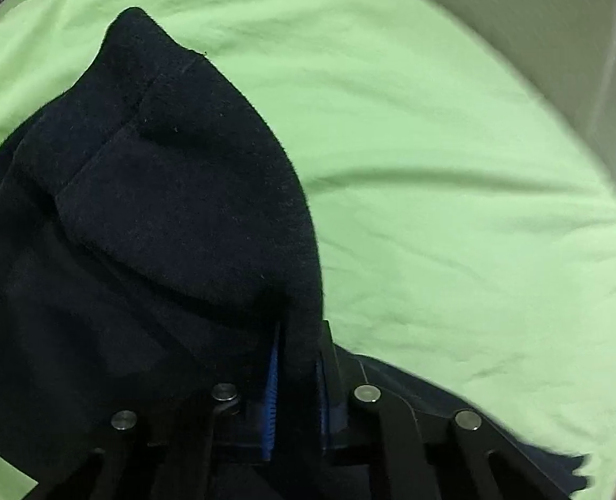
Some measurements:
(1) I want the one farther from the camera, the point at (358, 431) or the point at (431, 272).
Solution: the point at (431, 272)
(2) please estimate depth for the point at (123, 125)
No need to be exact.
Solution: approximately 14 centimetres
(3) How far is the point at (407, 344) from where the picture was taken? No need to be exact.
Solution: approximately 23 centimetres
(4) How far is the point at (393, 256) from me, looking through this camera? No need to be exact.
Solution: approximately 23 centimetres
